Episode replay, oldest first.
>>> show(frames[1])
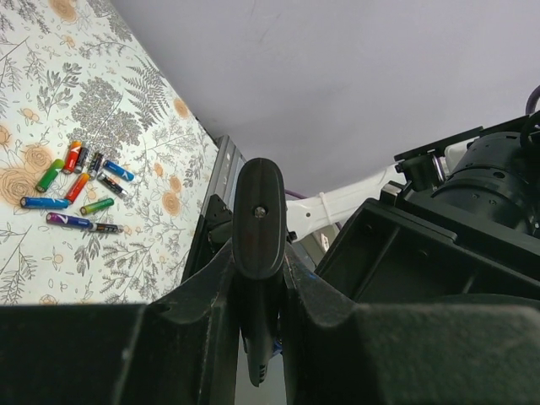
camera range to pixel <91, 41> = 47 cm.
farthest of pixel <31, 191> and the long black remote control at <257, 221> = Pixel <31, 191>.
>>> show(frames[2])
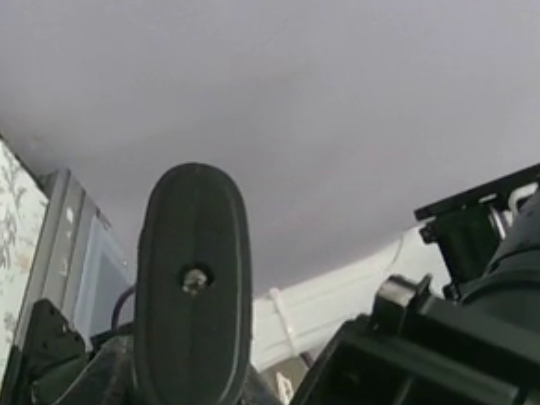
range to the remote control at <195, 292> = 9 cm.
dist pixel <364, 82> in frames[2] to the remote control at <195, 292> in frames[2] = 68 cm.
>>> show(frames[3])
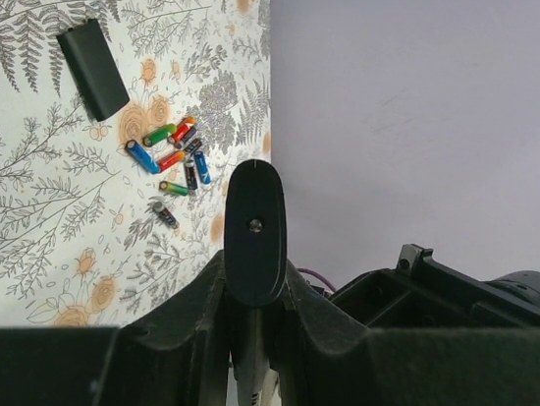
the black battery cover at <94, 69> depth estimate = 27 cm.
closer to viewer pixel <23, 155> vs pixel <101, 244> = Pixel <23, 155>.
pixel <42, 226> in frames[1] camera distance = 33 cm.
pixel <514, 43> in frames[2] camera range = 74 cm.
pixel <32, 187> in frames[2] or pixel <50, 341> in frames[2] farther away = Pixel <32, 187> in frames[2].
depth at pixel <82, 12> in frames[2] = 66 cm.
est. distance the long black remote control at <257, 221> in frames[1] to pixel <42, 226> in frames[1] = 32 cm.
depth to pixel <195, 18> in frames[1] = 58 cm.
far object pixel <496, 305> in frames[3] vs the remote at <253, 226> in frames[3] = Pixel <496, 305> in frames[3].
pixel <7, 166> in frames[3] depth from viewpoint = 22 cm.
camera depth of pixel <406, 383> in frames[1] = 3 cm.
